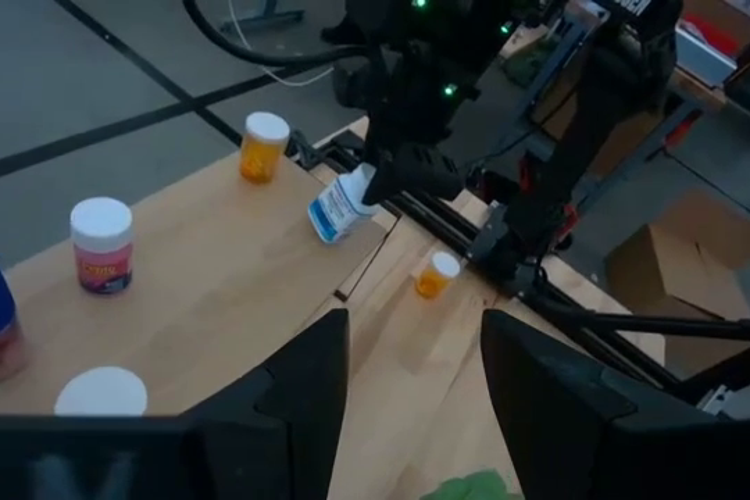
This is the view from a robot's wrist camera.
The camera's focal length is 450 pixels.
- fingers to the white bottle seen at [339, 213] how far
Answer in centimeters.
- 35.3 centimeters
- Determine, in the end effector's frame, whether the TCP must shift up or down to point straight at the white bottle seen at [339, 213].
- down
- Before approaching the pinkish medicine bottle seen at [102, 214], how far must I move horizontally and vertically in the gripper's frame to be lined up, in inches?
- 8.0 inches left and 1.0 inches down
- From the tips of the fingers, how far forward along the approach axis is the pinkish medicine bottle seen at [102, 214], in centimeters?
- 20.6 centimeters
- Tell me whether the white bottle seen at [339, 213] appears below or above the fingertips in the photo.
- above
